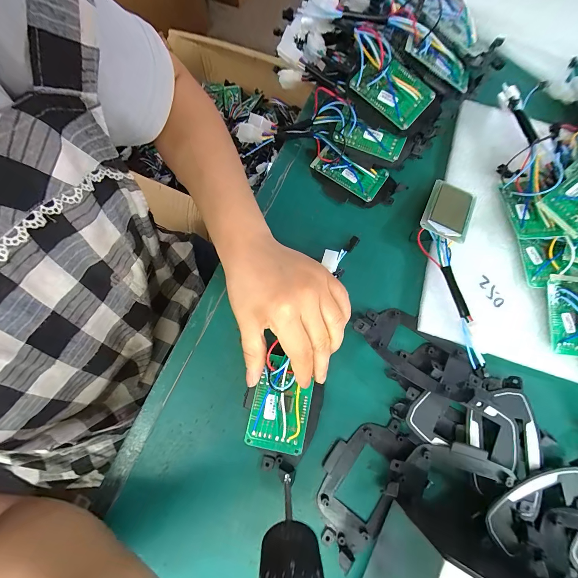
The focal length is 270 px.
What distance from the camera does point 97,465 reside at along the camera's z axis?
365mm

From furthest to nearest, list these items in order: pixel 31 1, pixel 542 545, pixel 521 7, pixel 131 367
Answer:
pixel 521 7
pixel 131 367
pixel 542 545
pixel 31 1

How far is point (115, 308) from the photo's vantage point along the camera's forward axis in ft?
0.873

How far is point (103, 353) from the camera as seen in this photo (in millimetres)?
267

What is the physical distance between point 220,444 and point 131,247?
206mm

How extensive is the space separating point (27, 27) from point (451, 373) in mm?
396

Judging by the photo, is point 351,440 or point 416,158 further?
point 416,158

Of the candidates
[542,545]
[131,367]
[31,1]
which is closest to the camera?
[31,1]

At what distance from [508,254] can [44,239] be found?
1.396ft

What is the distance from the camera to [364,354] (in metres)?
0.272

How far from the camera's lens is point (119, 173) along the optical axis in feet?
0.735

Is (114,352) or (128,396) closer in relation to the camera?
(114,352)

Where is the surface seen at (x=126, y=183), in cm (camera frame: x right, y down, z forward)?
(-14.3, -9.3, 23.7)

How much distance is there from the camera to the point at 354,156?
31.1 cm

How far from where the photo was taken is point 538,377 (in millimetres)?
272

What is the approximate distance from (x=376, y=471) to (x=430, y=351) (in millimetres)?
123

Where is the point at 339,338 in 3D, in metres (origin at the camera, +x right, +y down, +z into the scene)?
(0.042, 0.041, 0.223)

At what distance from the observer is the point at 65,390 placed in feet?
0.798

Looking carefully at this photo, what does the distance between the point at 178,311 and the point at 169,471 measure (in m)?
0.205

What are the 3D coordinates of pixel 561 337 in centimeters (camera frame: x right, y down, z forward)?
(27.4, 4.9, 27.0)

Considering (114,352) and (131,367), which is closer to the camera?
(114,352)

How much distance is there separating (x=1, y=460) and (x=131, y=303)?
268 millimetres

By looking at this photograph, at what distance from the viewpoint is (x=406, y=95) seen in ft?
0.896
